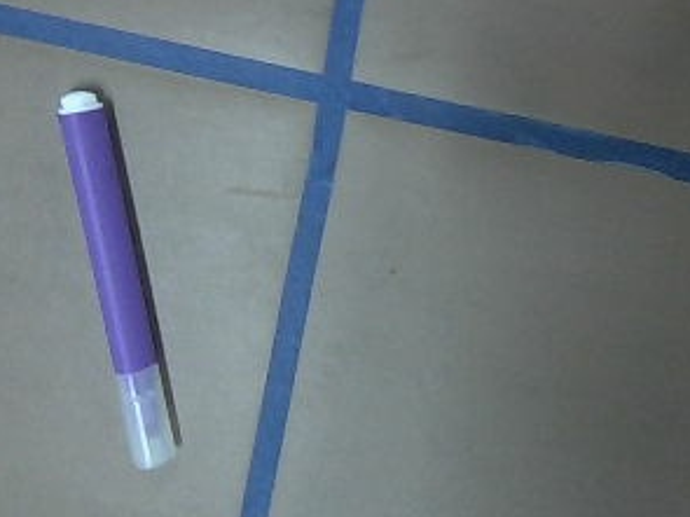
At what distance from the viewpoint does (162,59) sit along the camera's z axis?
38.0 centimetres

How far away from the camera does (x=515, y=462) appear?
40.2 cm

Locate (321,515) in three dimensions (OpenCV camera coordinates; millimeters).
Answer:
(-8, 95, 414)

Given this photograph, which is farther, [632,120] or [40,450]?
[40,450]

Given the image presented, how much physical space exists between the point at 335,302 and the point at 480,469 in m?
0.082

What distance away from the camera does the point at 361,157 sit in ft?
1.250

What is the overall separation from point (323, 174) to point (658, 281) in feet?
0.410

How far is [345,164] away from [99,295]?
0.324 ft

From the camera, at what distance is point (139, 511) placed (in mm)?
420

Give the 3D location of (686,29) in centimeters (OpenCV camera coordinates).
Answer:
(11.7, -7.8, 35.9)

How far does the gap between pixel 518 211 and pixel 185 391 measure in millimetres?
138

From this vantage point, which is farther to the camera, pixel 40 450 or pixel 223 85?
pixel 40 450

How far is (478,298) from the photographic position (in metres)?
0.389

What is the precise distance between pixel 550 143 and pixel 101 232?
0.522ft

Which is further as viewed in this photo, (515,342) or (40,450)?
(40,450)

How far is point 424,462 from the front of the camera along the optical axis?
405mm

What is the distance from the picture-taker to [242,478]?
414 millimetres

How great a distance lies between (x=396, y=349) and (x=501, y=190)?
0.070m

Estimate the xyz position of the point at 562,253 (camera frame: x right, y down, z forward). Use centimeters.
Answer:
(7.7, -0.2, 38.1)

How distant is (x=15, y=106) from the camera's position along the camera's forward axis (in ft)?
1.278

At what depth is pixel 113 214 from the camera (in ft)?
1.266
